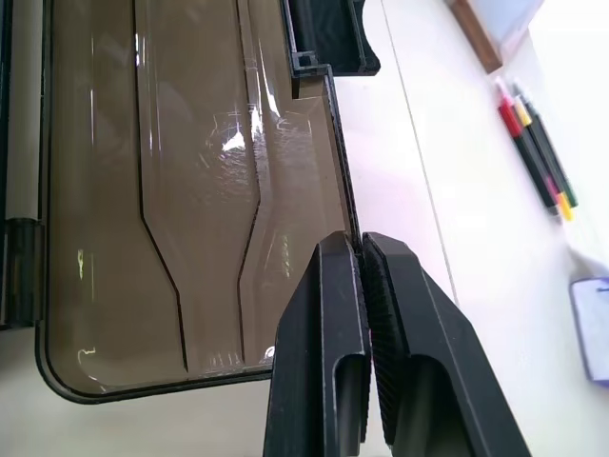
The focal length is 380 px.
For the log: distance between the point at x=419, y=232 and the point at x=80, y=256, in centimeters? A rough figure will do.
20 cm.
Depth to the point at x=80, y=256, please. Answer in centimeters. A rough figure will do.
11 cm.
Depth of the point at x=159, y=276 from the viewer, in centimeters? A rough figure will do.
11 cm.
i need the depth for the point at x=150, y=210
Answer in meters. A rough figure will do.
0.12 m.
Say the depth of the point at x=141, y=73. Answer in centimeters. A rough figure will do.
13 cm.
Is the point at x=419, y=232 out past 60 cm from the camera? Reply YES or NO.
NO.
